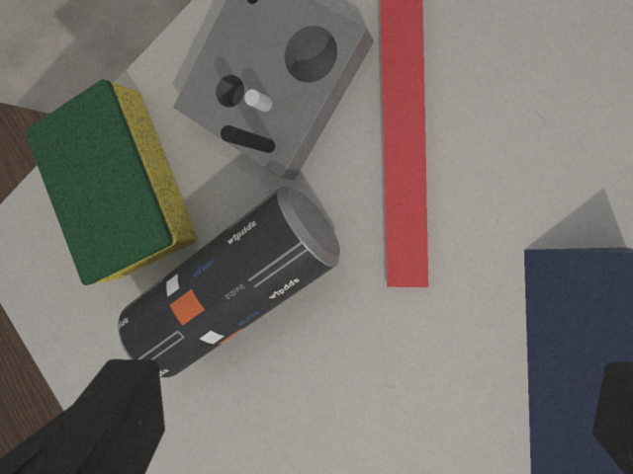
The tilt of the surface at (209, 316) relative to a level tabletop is 27°.
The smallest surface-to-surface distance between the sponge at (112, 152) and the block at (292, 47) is 0.03m.
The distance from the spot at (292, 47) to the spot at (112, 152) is 0.13m.
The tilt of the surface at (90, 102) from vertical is 90°.
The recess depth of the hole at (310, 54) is 0.02m.
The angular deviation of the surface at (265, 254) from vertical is 84°.
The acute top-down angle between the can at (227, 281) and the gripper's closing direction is 35°.
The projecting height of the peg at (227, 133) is 0.05m.
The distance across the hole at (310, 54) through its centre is 0.03m.
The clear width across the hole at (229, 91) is 0.02m.
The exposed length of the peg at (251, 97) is 0.02m.
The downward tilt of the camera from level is 72°.
